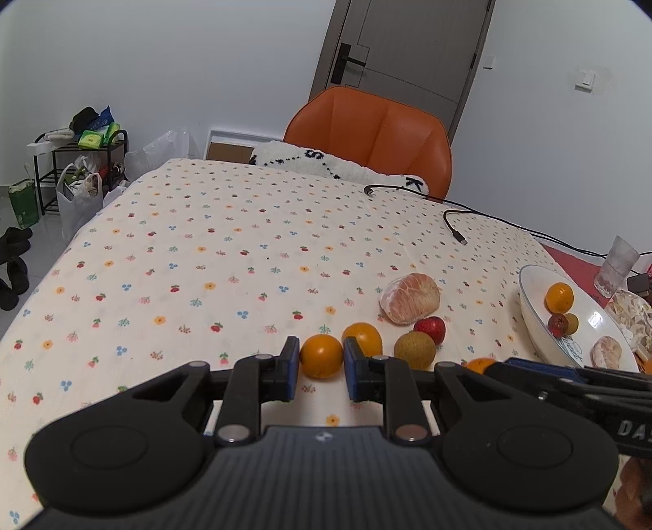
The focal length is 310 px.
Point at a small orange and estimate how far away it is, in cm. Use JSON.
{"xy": [320, 356], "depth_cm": 15.7}
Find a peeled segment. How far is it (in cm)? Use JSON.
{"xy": [410, 297], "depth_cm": 23.3}
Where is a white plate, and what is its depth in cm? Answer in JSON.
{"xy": [530, 280], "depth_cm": 29.5}
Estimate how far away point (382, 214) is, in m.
0.402
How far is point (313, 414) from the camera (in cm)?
15.1
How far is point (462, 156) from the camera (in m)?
1.513
